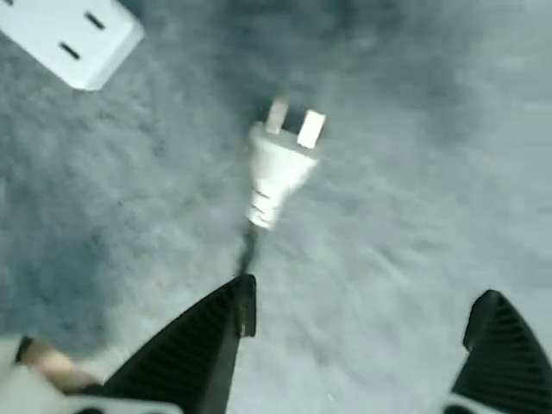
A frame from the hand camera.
**Question:** How much is the distance from the spot at (385, 332) to the loose white two-prong plug at (280, 165), in cm? Tell me briefly.
**Answer:** They're about 9.9 cm apart.

**Question:** How much is the distance from the spot at (327, 78) to the socket at (73, 35), in cm? Tell me briefly.
**Answer:** They're about 8.4 cm apart.

**Question:** How much is the distance from the spot at (515, 269) to the spot at (82, 327), in cm? Tell me briefly.
**Answer:** They're about 20.0 cm apart.

**Question:** How much is the distance from the spot at (115, 288) to the spot at (113, 57), in cm? Tell me briefly.
**Answer:** They're about 9.6 cm apart.

